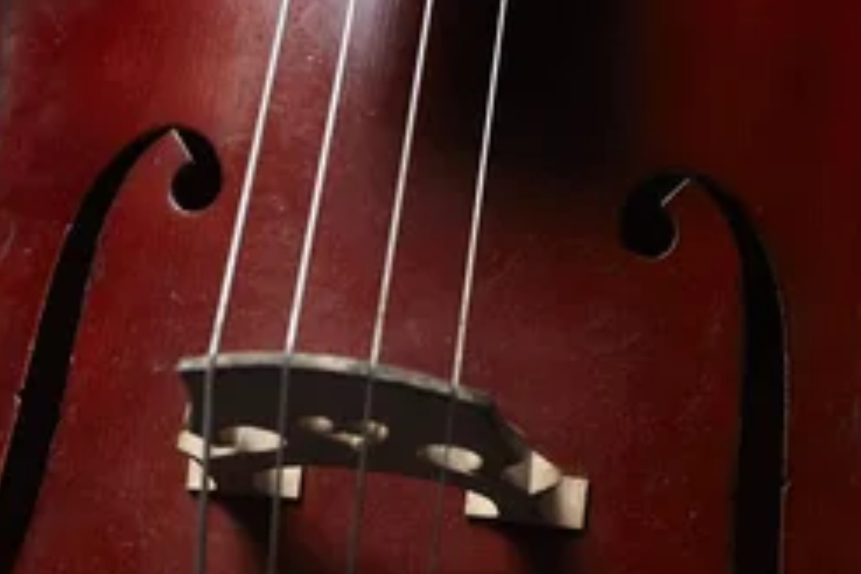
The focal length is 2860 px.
how far between pixel (841, 47) and the cello bridge at (365, 435)
Answer: about 15.7 cm
Determine the distance from pixel (617, 351) to pixel (418, 1).
Answer: about 9.4 cm
Would you say the cello bridge at (365, 435) sits under 20 cm away from the camera? Return a boolean.
Answer: false
Estimate depth: pixel (775, 75).
Answer: about 67.2 cm
What's the depth to pixel (418, 1)?
Answer: about 66.3 cm
